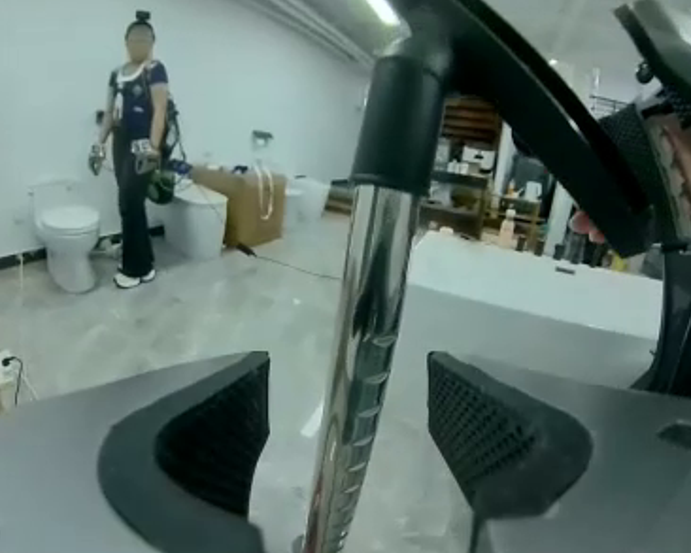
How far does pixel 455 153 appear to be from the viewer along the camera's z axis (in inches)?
177.43

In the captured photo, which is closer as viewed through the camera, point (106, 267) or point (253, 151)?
point (106, 267)

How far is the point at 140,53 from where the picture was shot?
1.11 metres

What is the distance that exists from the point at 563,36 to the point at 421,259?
3.79 metres

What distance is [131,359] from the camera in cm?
110.2

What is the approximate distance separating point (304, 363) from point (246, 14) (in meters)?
3.31

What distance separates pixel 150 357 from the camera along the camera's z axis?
3.757 ft

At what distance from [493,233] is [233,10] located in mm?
4247

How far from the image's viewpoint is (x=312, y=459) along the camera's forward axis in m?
0.90

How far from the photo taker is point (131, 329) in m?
1.26

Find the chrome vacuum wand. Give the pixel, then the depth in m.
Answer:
[376,229], 0.116 m

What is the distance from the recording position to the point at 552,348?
79.4 cm

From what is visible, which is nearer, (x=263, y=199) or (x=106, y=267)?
(x=106, y=267)

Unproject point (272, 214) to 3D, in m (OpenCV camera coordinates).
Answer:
(-0.676, -0.562, 2.550)

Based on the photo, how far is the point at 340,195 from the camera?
4210 mm

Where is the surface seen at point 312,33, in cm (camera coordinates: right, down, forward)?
(-45.9, -313.0, 285.3)

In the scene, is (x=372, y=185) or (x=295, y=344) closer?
(x=372, y=185)

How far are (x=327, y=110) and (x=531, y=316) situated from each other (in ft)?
13.83
